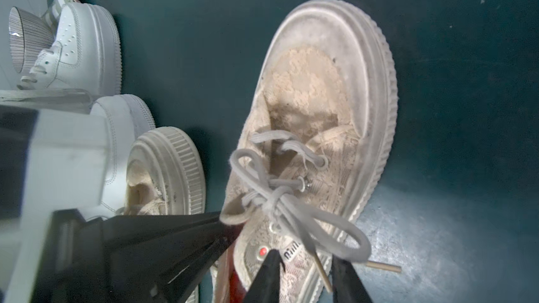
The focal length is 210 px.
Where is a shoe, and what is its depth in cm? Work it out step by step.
Position in the image: (309, 158)
Endpoints: (234, 152), (377, 180)
Apparent size = √((377 - 234)² + (180 - 152)²) = 146 px
True size ≈ 9.4 cm
Distance from the camera = focal length · true size / apparent size = 210 · 9.4 / 146 = 13.5 cm
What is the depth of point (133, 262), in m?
0.111
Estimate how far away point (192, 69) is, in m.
0.255
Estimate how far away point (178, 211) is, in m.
0.232
